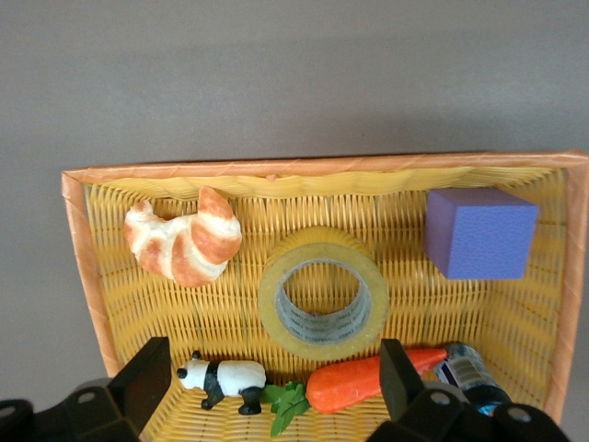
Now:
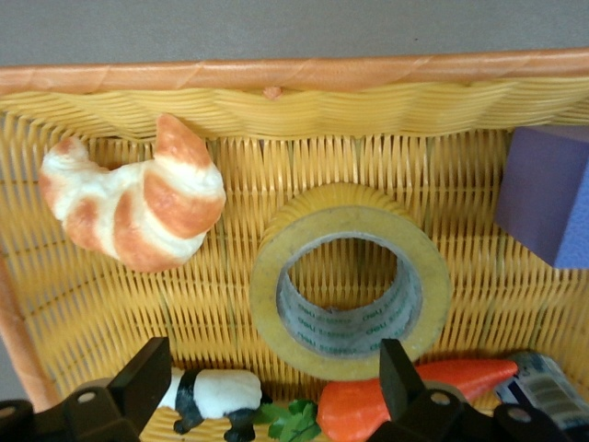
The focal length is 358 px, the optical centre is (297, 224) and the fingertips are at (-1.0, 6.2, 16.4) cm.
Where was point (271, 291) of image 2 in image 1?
[272, 297]
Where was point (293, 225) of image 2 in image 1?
[285, 254]
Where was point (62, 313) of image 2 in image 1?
[131, 315]
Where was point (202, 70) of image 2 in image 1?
[232, 167]
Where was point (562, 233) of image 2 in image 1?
[448, 258]
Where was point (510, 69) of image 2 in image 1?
[407, 164]
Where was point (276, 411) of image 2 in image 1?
[276, 390]
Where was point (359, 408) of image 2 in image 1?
[335, 385]
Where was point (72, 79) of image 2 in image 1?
[156, 172]
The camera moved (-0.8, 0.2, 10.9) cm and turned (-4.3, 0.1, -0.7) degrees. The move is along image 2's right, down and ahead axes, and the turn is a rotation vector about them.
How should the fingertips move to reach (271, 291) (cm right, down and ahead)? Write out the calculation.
Match in image 1: (272, 297)
Lens distortion: small
With the camera's turn undone = (272, 297) rotated by (4.3, -0.1, 0.7) degrees = (271, 269)
Shift in y = 269 − 291 = -22 px
Pixels from centre = 269 − 224 = 45 px
Depth = (focal length × move down − pixels from centre × move ahead) / shift = (358 × 0.2 − 45 × 10.9) / (-22) = (71.6 − 490.5) / (-22) = -418.9 / (-22) = 19.0 cm
Right of the camera = (x − centre x) × depth / focal length = (271 − 297) × 19.0 / 358 = -1.4 cm
Down from the camera = (y − centre y) × depth / focal length = (291 − 224) × 19.0 / 358 = 3.6 cm
From the fingertips = (right, down, depth) − fingertips = (-1.4, 3.6, 19.0) − (-1.0, 6.2, 16.4) = (-0.4, -2.6, 2.6) cm
Between the fingers? no
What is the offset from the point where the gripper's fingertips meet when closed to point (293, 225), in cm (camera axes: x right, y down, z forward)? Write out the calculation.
Match in image 1: (285, 254)
Lens distortion: small
With the camera's turn undone = (285, 254) rotated by (4.3, -0.1, 0.7) degrees = (284, 227)
Shift in x = 284 − 293 = -9 px, too small to triangulate
Estimated depth ≈ 18.5 cm
Right of the camera = (x − centre x) × depth / focal length = (293 − 297) × 18.5 / 358 = -0.2 cm
Down from the camera = (y − centre y) × depth / focal length = (225 − 224) × 18.5 / 358 = 0.1 cm
From the fingertips = (right, down, depth) − fingertips = (-0.2, 0.1, 18.5) − (-1.0, 6.2, 16.4) = (0.8, -6.1, 2.1) cm
Between the fingers? no
